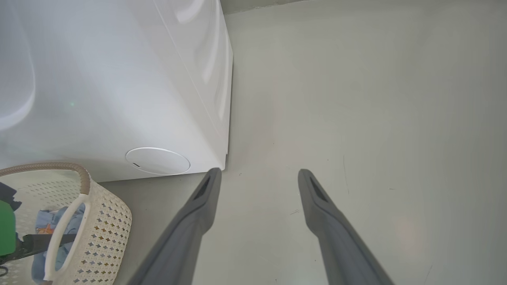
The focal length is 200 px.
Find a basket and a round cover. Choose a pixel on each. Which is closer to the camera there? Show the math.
Basket: pixel (107, 221), depth ≈ 30.5 cm
Round cover: pixel (157, 161), depth ≈ 34.0 cm
Compare the depths: 30.5 < 34.0
Answer: basket
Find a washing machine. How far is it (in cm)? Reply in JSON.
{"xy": [99, 78], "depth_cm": 19.5}
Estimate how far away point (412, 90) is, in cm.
44.5
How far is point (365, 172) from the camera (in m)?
0.355
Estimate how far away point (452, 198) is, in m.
0.304
